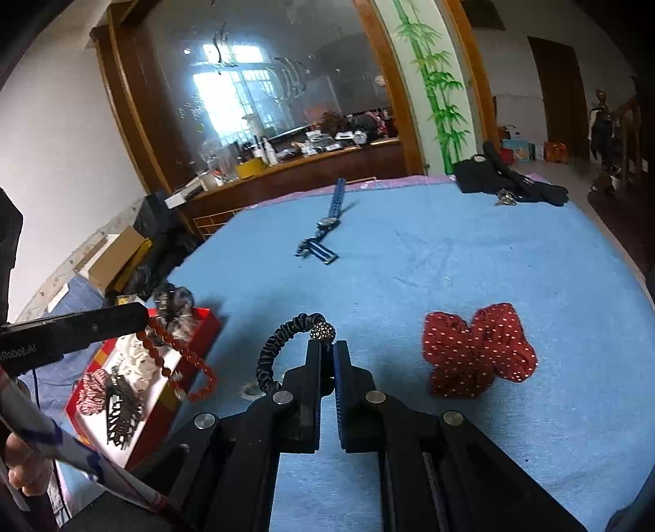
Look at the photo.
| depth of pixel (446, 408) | 159 mm |
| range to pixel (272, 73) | 711 mm |
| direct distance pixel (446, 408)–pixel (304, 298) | 213 mm |
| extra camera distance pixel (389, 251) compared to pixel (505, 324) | 180 mm |
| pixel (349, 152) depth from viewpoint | 684 mm |
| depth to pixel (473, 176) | 414 mm |
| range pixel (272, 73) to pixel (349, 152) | 507 mm |
